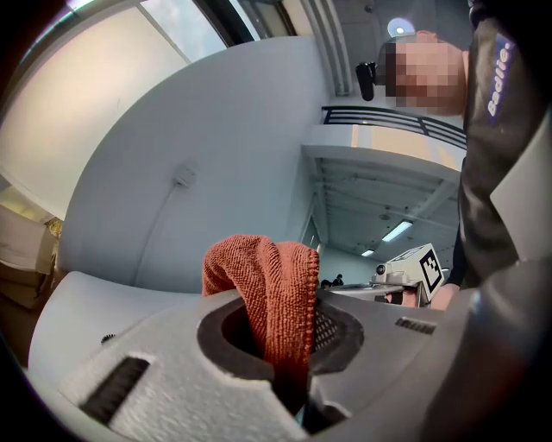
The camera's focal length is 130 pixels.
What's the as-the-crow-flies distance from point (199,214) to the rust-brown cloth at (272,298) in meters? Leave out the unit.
0.69
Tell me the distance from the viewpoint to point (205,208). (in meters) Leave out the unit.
0.65
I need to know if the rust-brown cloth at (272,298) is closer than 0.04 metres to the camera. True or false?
False.
